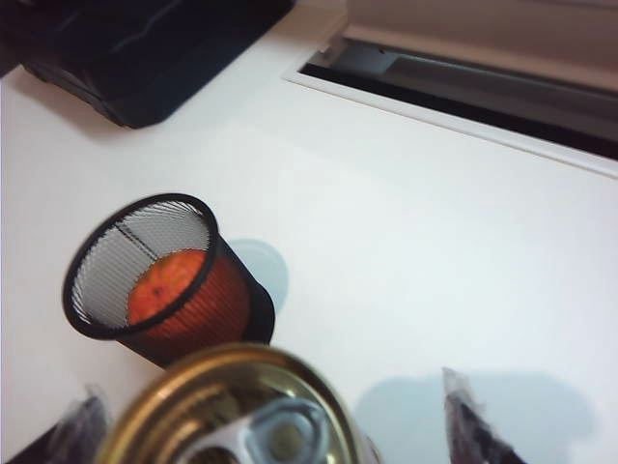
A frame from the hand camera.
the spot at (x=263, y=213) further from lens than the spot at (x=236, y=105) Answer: no
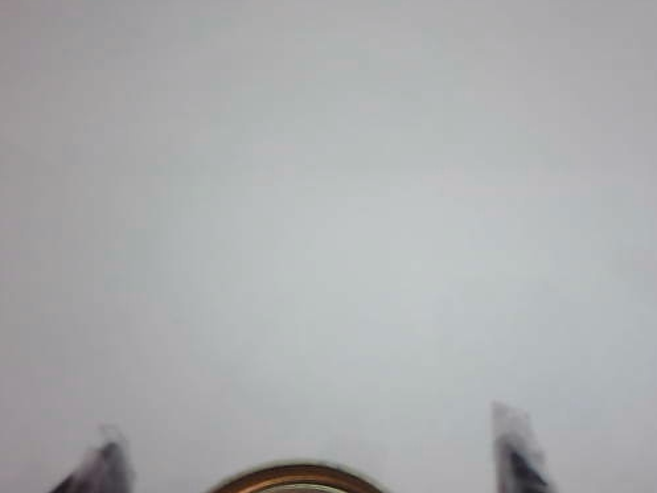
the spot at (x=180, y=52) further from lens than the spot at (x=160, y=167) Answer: yes
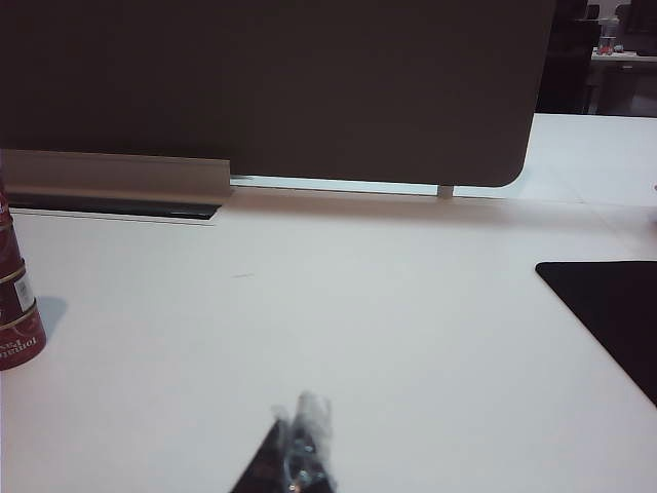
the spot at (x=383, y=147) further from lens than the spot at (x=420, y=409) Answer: yes
